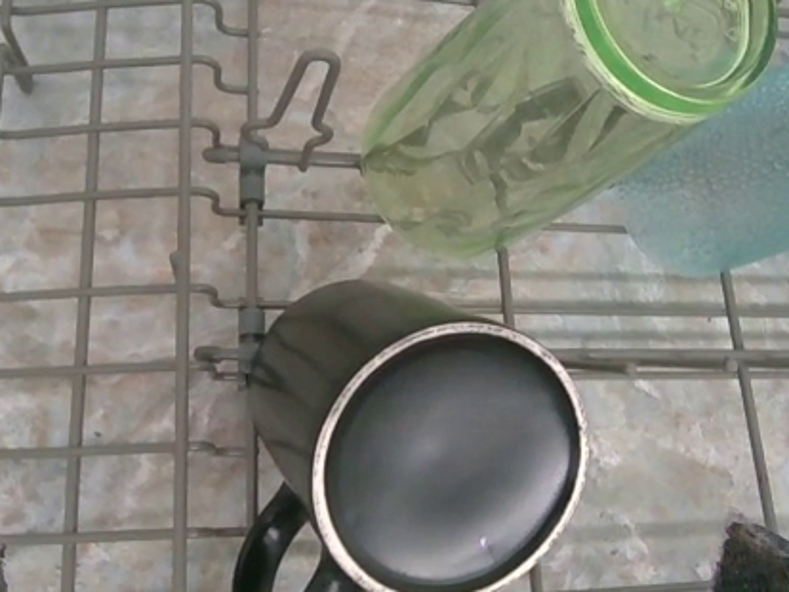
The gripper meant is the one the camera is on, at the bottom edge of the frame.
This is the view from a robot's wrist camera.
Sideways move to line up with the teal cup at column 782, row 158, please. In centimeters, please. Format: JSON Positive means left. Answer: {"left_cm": -14.7}
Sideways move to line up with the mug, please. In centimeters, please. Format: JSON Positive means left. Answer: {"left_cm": -2.5}
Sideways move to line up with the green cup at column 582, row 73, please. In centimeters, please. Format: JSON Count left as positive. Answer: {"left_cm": -5.8}
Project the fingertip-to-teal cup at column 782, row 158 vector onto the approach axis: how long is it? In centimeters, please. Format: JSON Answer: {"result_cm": 18.3}
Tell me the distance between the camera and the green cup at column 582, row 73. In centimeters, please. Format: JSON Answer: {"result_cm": 19.2}
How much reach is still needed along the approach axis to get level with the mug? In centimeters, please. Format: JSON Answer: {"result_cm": 9.0}
